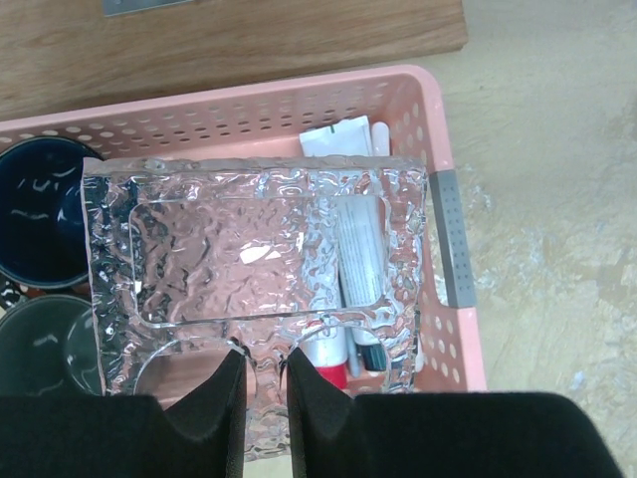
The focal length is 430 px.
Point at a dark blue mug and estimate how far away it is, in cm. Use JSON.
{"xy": [28, 201], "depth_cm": 27.9}
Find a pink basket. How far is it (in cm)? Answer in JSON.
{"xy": [241, 121], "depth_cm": 29.5}
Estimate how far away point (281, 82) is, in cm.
25.3
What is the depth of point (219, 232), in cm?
12.6
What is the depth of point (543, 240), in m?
0.327
